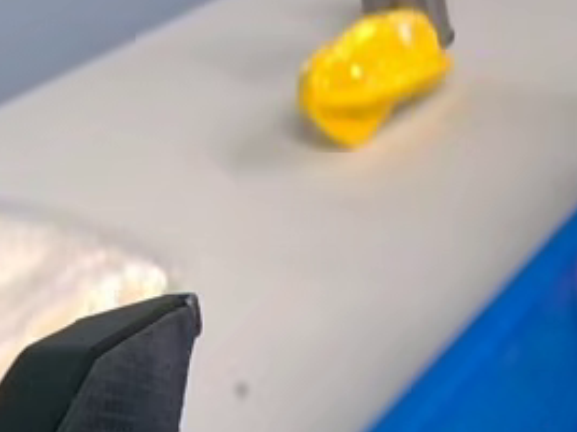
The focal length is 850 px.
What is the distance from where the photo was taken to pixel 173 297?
98 millimetres

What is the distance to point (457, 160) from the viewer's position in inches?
16.25

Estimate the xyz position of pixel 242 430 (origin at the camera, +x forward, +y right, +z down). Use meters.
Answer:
(0.286, -0.015, 0.073)

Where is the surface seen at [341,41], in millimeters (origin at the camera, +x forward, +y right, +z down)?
(428, 27, -87)

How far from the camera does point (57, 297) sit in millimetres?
339

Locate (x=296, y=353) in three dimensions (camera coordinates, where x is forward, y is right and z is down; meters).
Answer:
(0.313, 0.003, 0.051)

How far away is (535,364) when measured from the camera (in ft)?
0.764

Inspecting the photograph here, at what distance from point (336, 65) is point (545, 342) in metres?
0.222

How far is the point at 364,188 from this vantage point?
0.406 m

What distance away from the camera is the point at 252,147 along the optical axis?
46.0 centimetres

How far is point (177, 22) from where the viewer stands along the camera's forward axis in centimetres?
63.5

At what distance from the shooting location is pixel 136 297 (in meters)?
0.343

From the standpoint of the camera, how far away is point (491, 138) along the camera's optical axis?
1.386ft
